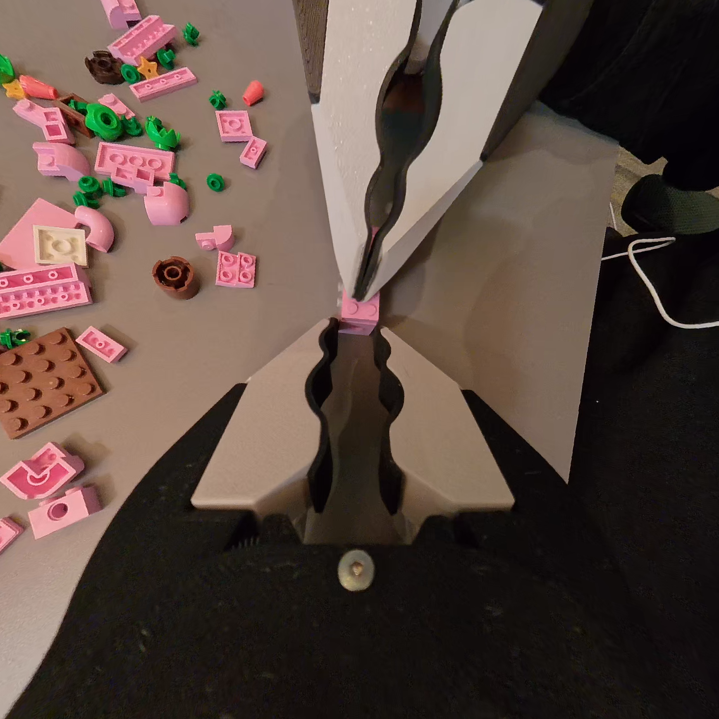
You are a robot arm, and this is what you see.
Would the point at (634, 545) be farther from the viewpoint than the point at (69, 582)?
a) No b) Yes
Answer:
b
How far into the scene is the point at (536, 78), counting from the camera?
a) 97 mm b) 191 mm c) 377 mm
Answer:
a
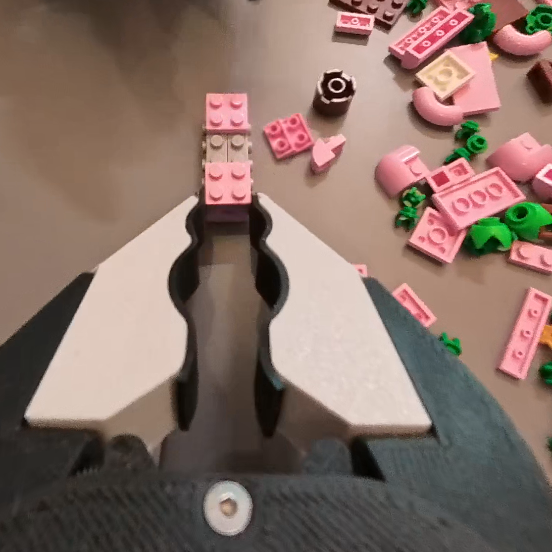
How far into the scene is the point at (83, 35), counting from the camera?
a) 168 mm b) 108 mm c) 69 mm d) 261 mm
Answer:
a
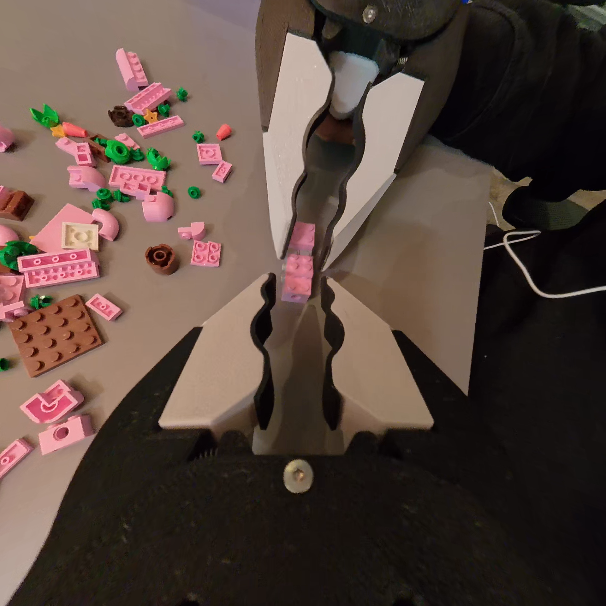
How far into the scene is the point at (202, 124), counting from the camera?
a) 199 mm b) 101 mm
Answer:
a
